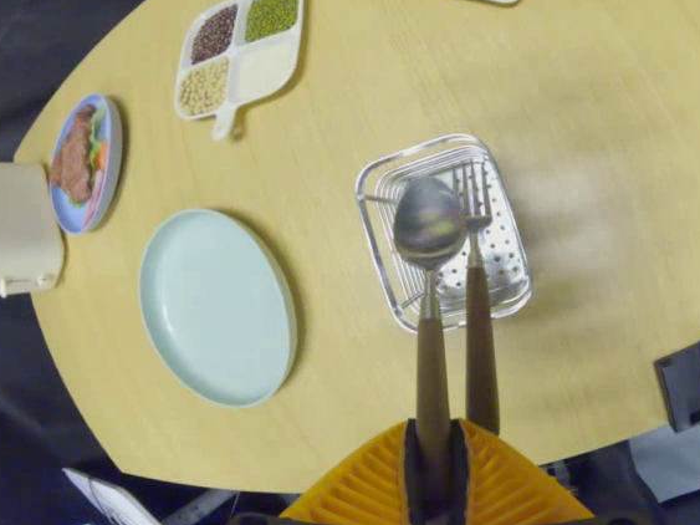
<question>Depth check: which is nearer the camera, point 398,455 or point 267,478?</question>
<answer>point 398,455</answer>
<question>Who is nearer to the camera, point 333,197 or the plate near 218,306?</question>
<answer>point 333,197</answer>
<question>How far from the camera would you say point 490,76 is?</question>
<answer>about 26.5 cm</answer>
